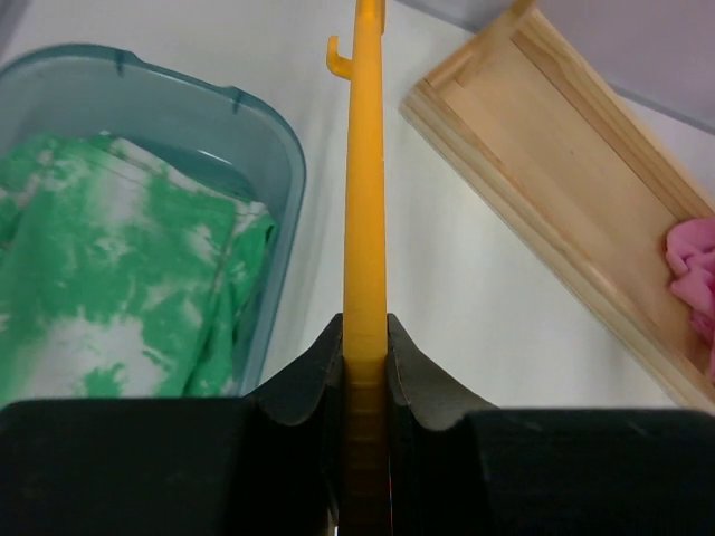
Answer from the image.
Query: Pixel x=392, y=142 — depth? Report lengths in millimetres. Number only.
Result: 518
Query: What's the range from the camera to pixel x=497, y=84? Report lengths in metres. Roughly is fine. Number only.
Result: 0.58
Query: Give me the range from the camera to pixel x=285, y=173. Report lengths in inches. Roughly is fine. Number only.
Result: 15
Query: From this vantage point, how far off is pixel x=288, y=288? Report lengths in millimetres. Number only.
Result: 442
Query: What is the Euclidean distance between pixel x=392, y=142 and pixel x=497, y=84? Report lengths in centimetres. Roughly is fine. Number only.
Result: 18
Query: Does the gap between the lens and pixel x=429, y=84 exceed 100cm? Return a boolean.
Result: false
